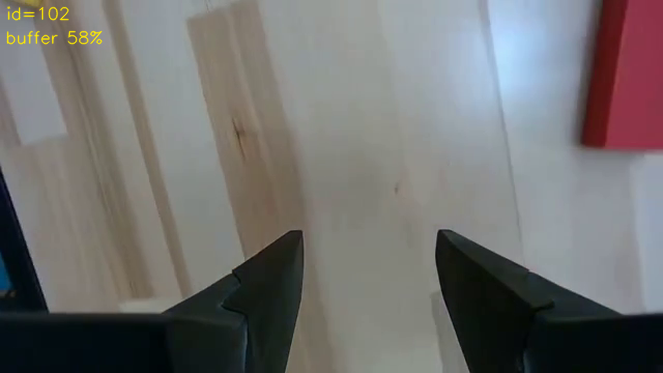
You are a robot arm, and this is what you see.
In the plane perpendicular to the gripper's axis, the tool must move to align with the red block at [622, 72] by 0.09 metres to the right and 0.05 metres up.
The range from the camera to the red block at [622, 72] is 0.12 metres.
